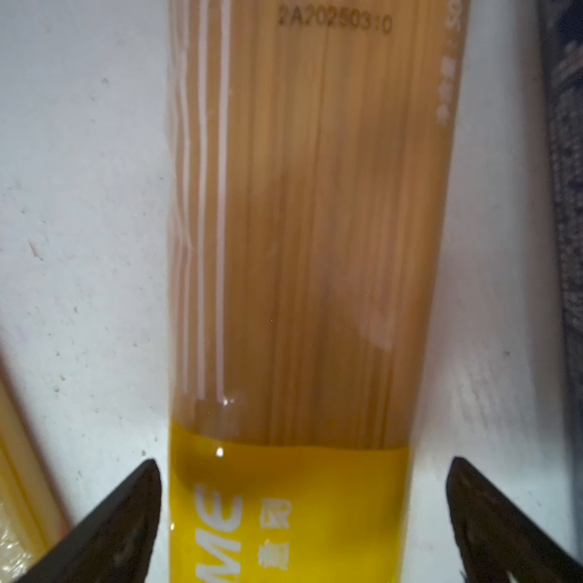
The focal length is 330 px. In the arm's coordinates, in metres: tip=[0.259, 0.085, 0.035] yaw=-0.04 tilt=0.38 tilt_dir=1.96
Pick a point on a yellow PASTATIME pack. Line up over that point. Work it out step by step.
Yellow PASTATIME pack: at (276, 513)
Going straight down, the gripper lands at: (305, 477)
Gap right in the picture ~ -0.005 m
Gap up in the picture ~ -0.002 m
Picture right, in the arm's axes = (cos(yaw), sin(yaw)) = (cos(-0.04), sin(-0.04)) = (0.999, -0.040)
Picture up, in the arm's axes = (-sin(yaw), cos(yaw)) = (0.040, 0.999)
Move = gap right * picture right + gap up * picture up = -0.005 * (0.999, -0.040) + (-0.002) * (0.040, 0.999) = (-0.005, -0.002) m
Target = tip + move = (0.259, 0.085) + (-0.005, -0.002) = (0.254, 0.083) m
Distance to move = sqrt((-0.005)**2 + (-0.002)**2) = 0.005 m
Already lined up (within 0.02 m)? 0.005 < 0.02, so yes
